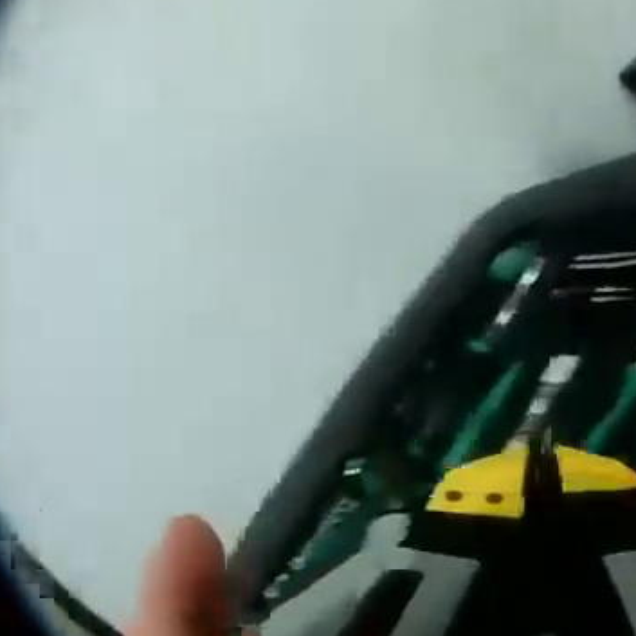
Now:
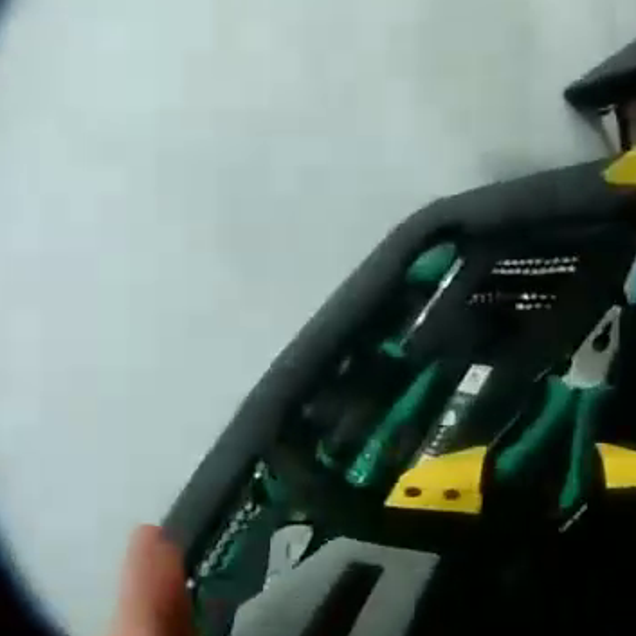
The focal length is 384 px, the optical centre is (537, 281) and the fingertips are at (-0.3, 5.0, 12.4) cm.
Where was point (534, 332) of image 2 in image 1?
[611, 322]
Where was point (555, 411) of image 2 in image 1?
[631, 396]
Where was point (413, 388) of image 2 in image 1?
[501, 380]
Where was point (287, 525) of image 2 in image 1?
[384, 514]
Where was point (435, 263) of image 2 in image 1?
[512, 262]
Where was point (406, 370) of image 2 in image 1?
[493, 363]
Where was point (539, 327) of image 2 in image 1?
[616, 317]
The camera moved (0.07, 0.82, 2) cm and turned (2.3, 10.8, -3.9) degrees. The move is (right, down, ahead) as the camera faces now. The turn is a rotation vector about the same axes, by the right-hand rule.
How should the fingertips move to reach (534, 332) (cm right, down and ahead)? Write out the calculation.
Same point in image 1: (611, 322)
Lens distortion: small
With the camera's turn undone = (611, 322) rotated by (-2.3, -10.8, 3.9) degrees = (535, 339)
Disparity in y = 339 - 332 = 7 px, too small to triangulate
Estimated depth ~ 22.8 cm
Right of the camera = (x - centre x) * depth / focal length = (534 - 537) * 22.8 / 384 = -0.2 cm
Down from the camera = (y - centre y) * depth / focal length = (332 - 281) * 22.8 / 384 = 3.0 cm
Offset = (right, down, depth) - fingertips = (-0.2, 3.0, 22.8) - (-0.3, 5.0, 12.4) = (0.1, -2.0, 10.4) cm
Between the fingers? no
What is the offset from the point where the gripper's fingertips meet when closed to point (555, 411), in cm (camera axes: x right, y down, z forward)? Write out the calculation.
Same point in image 1: (631, 396)
Lens distortion: small
With the camera's turn undone = (631, 396) rotated by (-2.3, -10.8, 3.9) degrees = (549, 413)
Disparity in x = 549 - 555 = -6 px, too small to triangulate
Estimated depth ~ 17.5 cm
Right of the camera ~ 0.9 cm
Down from the camera ~ 6.2 cm
Offset = (right, down, depth) - fingertips = (0.9, 6.2, 17.5) - (-0.3, 5.0, 12.4) = (1.2, 1.2, 5.1) cm
Between the fingers? no
